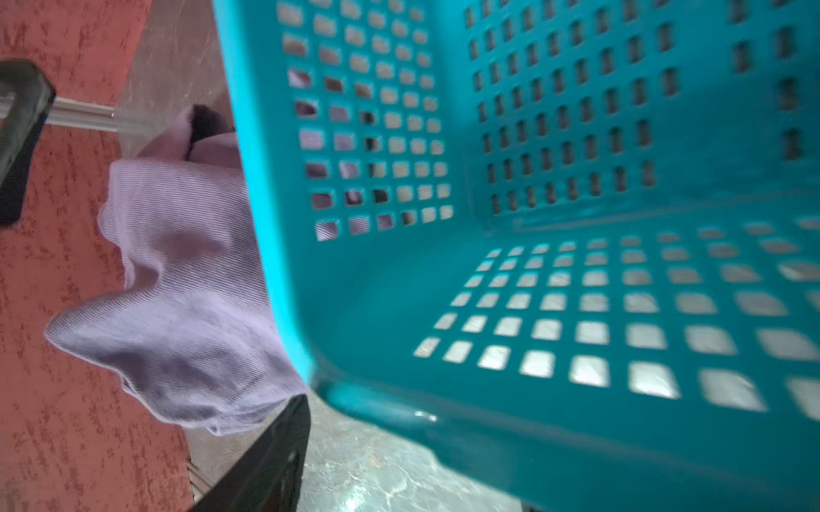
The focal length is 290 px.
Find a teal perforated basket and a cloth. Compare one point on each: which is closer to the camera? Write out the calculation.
Teal perforated basket: at (534, 180), depth ≈ 14.7 cm
Cloth: at (183, 333), depth ≈ 18.1 cm
Depths: 14.7 < 18.1
Answer: teal perforated basket
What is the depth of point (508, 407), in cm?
6.9
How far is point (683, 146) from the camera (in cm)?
11.3
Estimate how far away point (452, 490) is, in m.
0.20
